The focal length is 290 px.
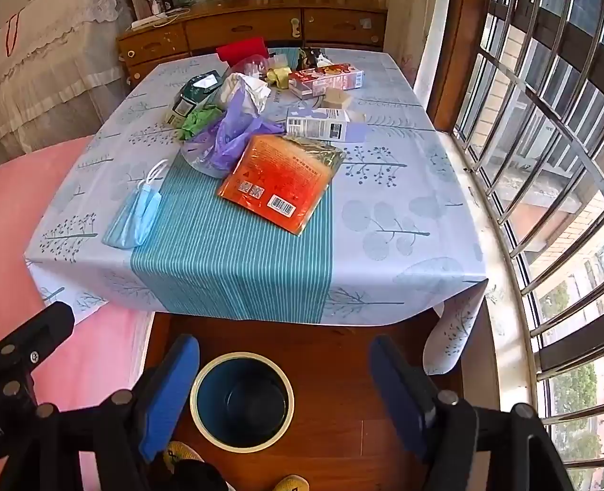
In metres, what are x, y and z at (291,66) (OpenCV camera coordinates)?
(-0.018, -0.403, 0.564)

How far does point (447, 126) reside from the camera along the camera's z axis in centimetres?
99.5

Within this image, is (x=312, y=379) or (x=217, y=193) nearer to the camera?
(x=217, y=193)

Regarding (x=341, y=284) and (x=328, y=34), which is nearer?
(x=341, y=284)

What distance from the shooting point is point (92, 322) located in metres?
0.41

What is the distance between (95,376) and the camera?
0.38 meters

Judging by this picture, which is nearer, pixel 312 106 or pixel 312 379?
pixel 312 106

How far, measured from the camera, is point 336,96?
43.7 centimetres

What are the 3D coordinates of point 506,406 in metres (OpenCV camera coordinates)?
(0.494, 0.366, 0.477)

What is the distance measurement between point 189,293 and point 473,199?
2.860 feet

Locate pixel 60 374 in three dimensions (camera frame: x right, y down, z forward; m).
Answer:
(-0.420, 0.222, 0.339)

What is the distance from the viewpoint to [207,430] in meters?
0.53

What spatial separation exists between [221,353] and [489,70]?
4.371ft

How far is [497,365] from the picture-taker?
534 millimetres

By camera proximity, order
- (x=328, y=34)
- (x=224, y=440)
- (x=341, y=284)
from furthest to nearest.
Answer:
(x=328, y=34) → (x=224, y=440) → (x=341, y=284)

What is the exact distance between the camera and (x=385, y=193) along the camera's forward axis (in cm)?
34.6

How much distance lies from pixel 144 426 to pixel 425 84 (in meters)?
1.09

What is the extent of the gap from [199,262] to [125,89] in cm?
140.6

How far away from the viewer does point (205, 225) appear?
31.9 centimetres

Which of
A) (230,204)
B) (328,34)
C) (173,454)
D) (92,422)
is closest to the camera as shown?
(92,422)

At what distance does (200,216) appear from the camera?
1.074ft

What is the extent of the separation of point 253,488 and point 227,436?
237 mm

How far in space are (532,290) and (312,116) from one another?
2.232 feet
